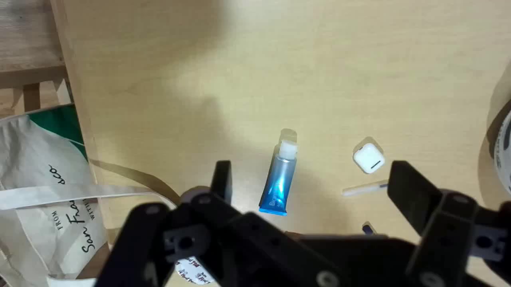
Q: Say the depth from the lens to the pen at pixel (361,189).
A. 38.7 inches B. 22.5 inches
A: B. 22.5 inches
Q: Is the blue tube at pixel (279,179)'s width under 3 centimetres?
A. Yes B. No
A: B. No
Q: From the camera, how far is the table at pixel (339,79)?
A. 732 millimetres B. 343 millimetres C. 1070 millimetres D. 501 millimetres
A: D. 501 millimetres
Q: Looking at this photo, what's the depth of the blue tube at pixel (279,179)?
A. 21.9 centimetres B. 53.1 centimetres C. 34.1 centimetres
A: B. 53.1 centimetres
